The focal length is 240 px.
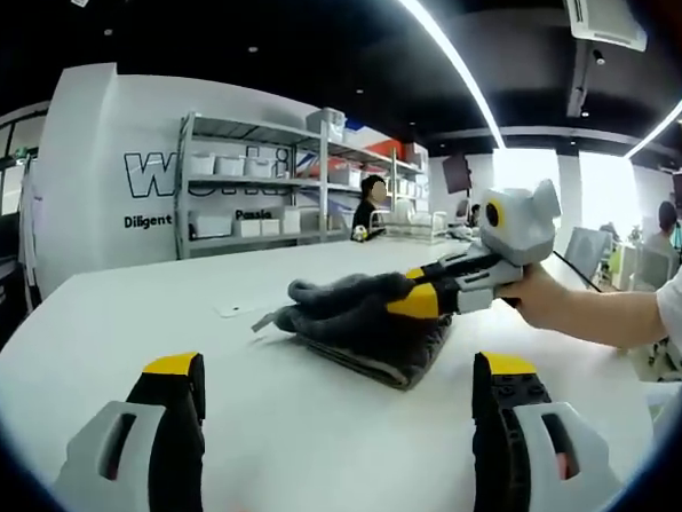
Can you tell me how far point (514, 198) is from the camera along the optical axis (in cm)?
16.9

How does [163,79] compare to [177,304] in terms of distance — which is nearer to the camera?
[177,304]

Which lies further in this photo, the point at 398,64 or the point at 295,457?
the point at 398,64

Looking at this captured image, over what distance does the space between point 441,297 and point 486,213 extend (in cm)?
9.7

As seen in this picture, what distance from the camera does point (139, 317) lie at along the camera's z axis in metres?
0.284

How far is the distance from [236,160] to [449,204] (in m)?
5.121

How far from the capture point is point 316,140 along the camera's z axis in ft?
8.840

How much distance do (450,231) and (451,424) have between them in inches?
67.47

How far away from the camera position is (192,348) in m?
0.236

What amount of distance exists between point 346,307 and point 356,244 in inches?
40.99

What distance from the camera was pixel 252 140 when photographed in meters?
2.527

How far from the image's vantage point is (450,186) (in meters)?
2.355

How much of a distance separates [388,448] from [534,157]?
6890 millimetres

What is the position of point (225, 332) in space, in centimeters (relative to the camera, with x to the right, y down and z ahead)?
(-15.3, 10.3, 28.7)

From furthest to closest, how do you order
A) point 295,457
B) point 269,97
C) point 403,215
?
point 269,97 → point 403,215 → point 295,457

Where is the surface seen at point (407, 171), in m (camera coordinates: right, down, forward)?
(1.363, -1.710, 4.583)

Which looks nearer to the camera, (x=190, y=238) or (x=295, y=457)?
(x=295, y=457)

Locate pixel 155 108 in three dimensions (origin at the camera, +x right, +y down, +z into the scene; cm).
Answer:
(-193.5, -152.9, 159.9)

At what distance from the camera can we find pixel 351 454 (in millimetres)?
122

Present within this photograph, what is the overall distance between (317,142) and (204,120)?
1498 mm

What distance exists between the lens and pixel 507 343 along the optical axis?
243mm

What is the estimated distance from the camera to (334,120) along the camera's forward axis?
270.6cm

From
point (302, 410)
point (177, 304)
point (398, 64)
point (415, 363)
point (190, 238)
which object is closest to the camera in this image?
point (302, 410)
